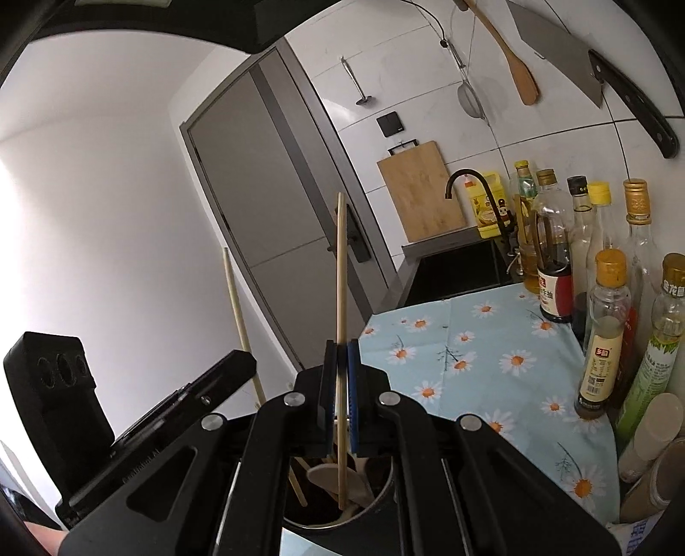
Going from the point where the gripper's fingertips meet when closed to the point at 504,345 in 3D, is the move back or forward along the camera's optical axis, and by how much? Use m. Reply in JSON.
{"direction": "forward", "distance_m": 0.249}

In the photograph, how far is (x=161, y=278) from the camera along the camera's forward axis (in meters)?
1.179

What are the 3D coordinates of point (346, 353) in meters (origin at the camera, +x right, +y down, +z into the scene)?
(0.004, 0.032, 0.116)

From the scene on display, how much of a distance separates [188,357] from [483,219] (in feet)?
5.059

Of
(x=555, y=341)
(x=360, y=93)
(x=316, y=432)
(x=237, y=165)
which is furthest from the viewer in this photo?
(x=237, y=165)

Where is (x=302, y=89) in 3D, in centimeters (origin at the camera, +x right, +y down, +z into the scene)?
(-16.4, -88.8, 95.5)

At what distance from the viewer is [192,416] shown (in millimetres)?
103

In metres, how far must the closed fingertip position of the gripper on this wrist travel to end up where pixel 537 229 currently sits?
0.389

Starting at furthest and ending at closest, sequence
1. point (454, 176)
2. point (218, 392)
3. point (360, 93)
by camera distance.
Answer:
point (360, 93) > point (454, 176) > point (218, 392)

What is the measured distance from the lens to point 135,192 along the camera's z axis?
1.077 meters

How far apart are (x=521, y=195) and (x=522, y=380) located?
1.135ft

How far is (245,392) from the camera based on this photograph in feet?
4.765

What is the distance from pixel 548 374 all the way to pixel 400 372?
262 mm

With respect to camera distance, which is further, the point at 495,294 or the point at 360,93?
the point at 360,93

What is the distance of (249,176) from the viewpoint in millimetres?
1280

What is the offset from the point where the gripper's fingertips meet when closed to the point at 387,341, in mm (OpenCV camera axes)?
(107, 93, 438)

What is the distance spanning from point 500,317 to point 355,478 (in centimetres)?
42.9

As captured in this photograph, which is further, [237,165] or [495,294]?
[237,165]

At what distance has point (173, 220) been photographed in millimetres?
1285

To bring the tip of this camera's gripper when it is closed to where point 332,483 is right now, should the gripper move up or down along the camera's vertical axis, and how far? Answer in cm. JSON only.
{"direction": "down", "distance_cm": 11.9}

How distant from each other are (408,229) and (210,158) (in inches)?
47.87

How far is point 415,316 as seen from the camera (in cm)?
61.4

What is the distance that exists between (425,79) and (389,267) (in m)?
0.853

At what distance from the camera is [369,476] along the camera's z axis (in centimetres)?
16.9

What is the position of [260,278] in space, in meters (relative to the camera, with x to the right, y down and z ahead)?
(-0.477, -0.033, 1.556)

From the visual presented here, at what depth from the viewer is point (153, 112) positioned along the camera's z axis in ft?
3.743

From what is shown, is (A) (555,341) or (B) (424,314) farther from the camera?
(B) (424,314)
